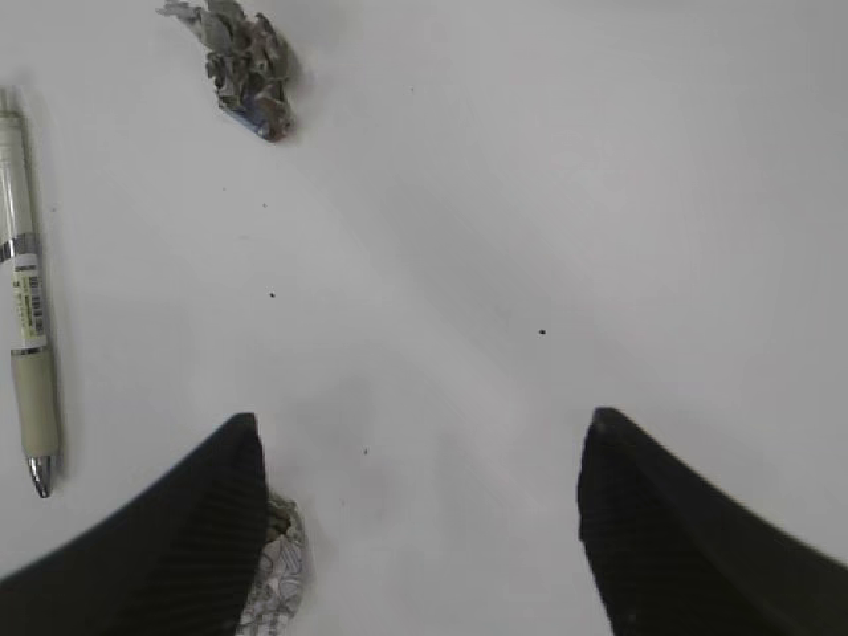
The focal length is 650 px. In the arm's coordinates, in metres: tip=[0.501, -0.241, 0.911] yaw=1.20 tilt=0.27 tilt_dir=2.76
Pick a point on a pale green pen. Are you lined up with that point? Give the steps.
Pale green pen: pixel (25, 297)
Where the gripper would land: (413, 309)
Error right in the picture ≈ -0.137 m
Error up in the picture ≈ 0.007 m
Picture right, in the arm's axes = (cos(yaw), sin(yaw)) = (cos(1.20), sin(1.20)) = (0.362, 0.932)
Picture up, in the arm's axes = (-sin(yaw), cos(yaw)) = (-0.932, 0.362)
Move = error right * picture right + error up * picture up = -0.137 * (0.362, 0.932) + 0.007 * (-0.932, 0.362) = (-0.056, -0.125) m
Goal = tip + move = (0.501, -0.241) + (-0.056, -0.125) = (0.445, -0.366) m
Distance to move = sqrt((-0.056)^2 + (-0.125)^2) = 0.137 m
Lined up (within 0.02 m)? 0.137 >= 0.02, so no
